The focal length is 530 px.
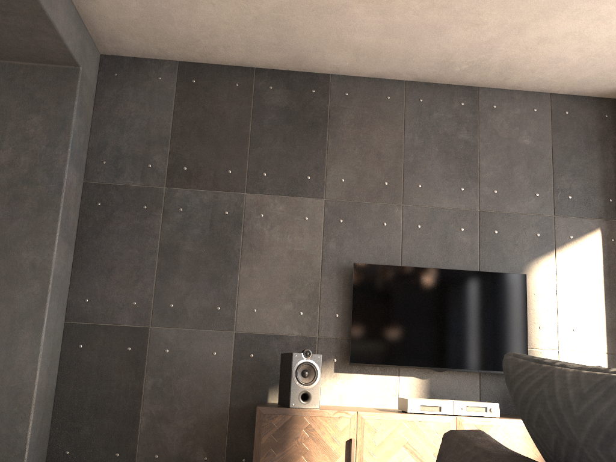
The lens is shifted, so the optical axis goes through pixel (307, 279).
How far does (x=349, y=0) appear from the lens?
3.31 metres

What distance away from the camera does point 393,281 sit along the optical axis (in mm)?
3776

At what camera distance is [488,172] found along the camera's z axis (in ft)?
13.3

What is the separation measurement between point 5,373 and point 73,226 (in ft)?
3.51

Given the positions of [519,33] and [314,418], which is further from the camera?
[519,33]

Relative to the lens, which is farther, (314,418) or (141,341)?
(141,341)

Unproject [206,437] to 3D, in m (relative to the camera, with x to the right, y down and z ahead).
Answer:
(-0.68, 1.06, 3.59)

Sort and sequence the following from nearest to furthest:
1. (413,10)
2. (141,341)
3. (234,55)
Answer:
(413,10) < (141,341) < (234,55)

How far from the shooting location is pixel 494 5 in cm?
328

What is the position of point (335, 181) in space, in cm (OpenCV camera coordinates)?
(20, -73, 396)

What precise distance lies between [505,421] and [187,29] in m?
3.32

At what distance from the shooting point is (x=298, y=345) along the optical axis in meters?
3.74

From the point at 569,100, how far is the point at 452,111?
37.9 inches

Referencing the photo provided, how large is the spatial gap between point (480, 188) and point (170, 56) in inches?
100

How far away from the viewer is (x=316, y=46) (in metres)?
3.78

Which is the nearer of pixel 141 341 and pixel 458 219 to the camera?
pixel 141 341

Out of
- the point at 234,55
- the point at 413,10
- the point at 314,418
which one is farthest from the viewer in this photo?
the point at 234,55

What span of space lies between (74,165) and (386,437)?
2.74 meters

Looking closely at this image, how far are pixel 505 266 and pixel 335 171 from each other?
145 cm

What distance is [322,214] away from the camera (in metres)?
3.91

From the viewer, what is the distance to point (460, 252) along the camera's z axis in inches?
155

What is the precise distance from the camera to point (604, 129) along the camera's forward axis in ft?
13.7

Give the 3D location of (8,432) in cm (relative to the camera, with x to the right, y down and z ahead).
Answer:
(-182, 93, 323)
